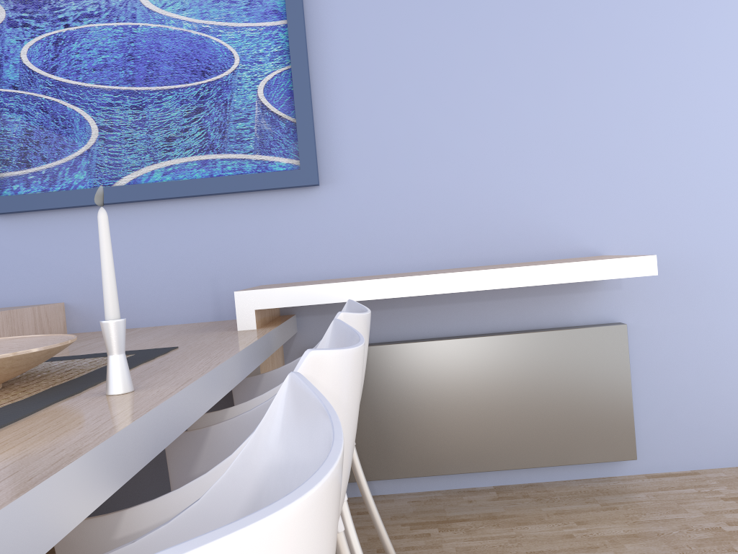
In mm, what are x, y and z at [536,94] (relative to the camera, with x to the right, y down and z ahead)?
(627, -683, 2390)

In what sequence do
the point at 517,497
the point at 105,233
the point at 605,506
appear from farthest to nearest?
1. the point at 517,497
2. the point at 605,506
3. the point at 105,233

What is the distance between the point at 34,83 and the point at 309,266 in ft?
3.99

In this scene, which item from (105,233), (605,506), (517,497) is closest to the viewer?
(105,233)

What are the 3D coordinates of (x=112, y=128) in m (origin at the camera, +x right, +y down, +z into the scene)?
(-0.95, -0.55, 2.36)

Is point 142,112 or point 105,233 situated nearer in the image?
point 105,233

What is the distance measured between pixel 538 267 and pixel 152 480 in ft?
5.45

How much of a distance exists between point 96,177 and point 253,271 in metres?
0.67

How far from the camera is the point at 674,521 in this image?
6.58 feet

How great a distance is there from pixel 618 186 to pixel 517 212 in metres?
0.39

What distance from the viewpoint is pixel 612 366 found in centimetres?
234

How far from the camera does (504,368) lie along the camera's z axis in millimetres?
2345

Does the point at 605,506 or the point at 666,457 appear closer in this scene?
the point at 605,506

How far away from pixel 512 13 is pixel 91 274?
6.14 feet

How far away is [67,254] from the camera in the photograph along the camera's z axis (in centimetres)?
245

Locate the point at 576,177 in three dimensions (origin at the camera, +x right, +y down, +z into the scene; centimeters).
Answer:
(78, -37, 240)

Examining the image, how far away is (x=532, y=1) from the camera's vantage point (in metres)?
2.38

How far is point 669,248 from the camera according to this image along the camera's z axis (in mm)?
2398

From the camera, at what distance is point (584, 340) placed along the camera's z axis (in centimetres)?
234

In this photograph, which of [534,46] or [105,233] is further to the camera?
[534,46]

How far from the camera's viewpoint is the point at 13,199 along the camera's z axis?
7.78 ft

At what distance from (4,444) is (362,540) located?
150cm

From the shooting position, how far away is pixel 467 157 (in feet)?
7.89
